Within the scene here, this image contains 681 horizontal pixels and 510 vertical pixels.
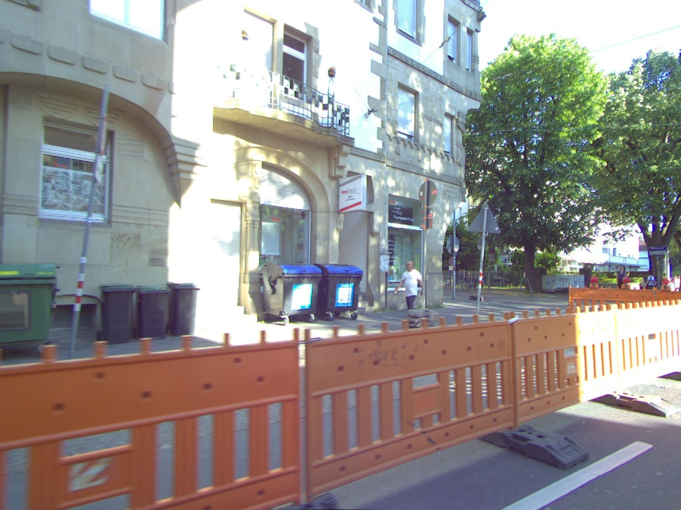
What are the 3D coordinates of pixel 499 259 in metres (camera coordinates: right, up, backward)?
(17.90, -0.44, -47.38)

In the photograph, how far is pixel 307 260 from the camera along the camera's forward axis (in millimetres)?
12408

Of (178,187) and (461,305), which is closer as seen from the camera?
(178,187)

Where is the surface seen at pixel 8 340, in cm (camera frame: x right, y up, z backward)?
(-502, -124, -626)

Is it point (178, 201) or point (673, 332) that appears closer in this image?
point (673, 332)

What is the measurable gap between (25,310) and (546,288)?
27.4 m

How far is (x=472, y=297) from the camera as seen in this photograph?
20.3 m

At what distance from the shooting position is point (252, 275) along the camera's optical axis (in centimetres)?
1071

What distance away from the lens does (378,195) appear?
13733mm

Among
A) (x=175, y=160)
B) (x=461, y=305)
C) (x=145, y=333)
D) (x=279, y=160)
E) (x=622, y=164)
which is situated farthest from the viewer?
(x=622, y=164)

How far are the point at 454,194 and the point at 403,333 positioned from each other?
9356 millimetres

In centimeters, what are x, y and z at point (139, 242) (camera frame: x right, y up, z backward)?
(-424, 25, -877)

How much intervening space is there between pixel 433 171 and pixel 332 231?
18.9ft

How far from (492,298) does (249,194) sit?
13968 millimetres

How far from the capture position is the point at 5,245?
7264 mm

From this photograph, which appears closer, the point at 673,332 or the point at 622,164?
the point at 673,332

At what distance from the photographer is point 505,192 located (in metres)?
24.8

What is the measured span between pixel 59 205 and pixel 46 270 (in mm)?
2149

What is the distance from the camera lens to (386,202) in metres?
15.6

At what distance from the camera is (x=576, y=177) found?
77.4ft

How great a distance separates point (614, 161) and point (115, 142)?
30.6 metres

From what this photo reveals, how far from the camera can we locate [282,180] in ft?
38.9

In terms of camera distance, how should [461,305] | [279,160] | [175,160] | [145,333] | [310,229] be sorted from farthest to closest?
[461,305], [310,229], [279,160], [175,160], [145,333]
